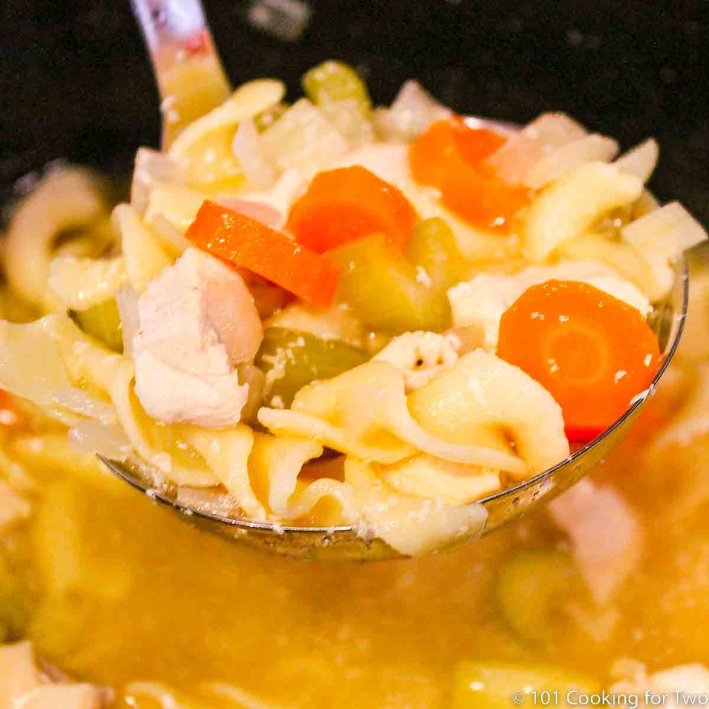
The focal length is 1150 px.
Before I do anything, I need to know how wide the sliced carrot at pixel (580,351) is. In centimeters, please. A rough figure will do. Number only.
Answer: 2
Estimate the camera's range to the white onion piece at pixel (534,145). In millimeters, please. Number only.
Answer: 202
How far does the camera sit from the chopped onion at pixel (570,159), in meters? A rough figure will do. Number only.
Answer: 0.20
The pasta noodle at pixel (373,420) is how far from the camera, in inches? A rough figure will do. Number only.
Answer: 6
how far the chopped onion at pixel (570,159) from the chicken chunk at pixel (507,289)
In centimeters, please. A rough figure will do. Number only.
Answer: 3
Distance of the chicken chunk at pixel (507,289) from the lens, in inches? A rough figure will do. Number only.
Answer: 7
